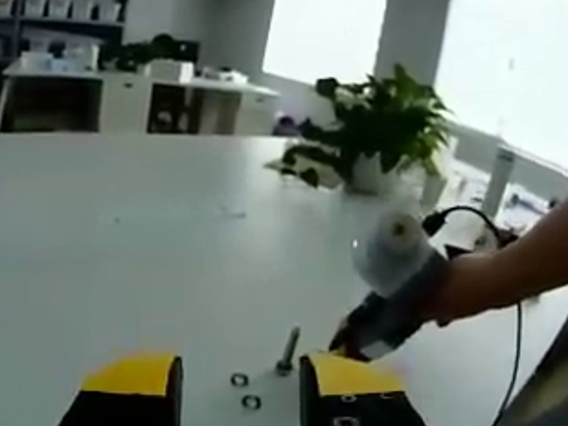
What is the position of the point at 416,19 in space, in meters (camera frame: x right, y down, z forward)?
(1.116, -1.525, 2.737)

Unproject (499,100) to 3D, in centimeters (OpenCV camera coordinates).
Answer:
(153.1, -74.9, 234.6)

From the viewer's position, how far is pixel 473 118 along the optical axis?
8.289 feet

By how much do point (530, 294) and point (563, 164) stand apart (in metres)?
2.403

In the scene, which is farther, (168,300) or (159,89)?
(159,89)

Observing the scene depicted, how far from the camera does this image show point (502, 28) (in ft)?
7.295

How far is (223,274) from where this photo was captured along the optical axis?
1.792 feet

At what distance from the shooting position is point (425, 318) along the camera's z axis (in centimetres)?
33.1

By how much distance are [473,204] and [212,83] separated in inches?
97.86

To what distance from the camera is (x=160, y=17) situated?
474.6cm

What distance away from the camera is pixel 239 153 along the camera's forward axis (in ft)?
3.955

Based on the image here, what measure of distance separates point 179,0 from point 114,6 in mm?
950

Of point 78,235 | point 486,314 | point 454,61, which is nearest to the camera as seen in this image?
point 78,235

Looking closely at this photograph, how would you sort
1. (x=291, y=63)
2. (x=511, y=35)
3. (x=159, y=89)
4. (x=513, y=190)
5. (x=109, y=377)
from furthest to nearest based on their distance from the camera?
(x=291, y=63) > (x=159, y=89) > (x=511, y=35) > (x=513, y=190) > (x=109, y=377)

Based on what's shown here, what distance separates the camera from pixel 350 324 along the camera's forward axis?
401 millimetres

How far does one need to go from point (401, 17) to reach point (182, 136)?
247.8cm

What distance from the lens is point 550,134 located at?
208.3cm

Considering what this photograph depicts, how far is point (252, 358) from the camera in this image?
400 mm

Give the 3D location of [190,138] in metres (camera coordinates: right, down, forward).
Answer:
(-0.312, -0.249, 1.260)

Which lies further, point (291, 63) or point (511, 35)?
point (291, 63)

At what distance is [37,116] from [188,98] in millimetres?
1719

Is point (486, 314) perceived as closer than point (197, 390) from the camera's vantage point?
No

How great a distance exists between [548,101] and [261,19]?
353.5 centimetres
